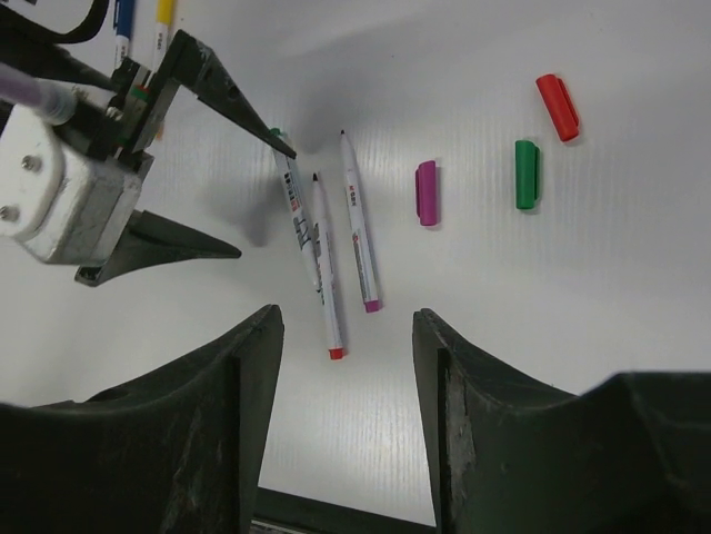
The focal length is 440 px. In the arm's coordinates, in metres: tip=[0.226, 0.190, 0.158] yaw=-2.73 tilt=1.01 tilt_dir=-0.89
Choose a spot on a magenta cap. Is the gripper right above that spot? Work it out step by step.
Magenta cap: at (426, 175)
Going straight down, the gripper lands at: (446, 306)
Offset right in the picture ≈ -0.010 m
Offset up in the picture ≈ 0.085 m
Picture right, in the arm's axes = (cos(yaw), sin(yaw)) = (cos(-2.73), sin(-2.73)) = (-0.916, -0.400)
Picture up, in the arm's axes = (-sin(yaw), cos(yaw)) = (0.400, -0.916)
Move = offset right × picture right + offset up × picture up = -0.010 × (-0.916, -0.400) + 0.085 × (0.400, -0.916) = (0.043, -0.074) m
Goal = tip + move = (0.226, 0.190) + (0.043, -0.074) = (0.269, 0.116) m
Distance to move = √(0.043² + (-0.074)²) = 0.086 m
Lined up (within 0.02 m)? 0.086 ≥ 0.02, so no
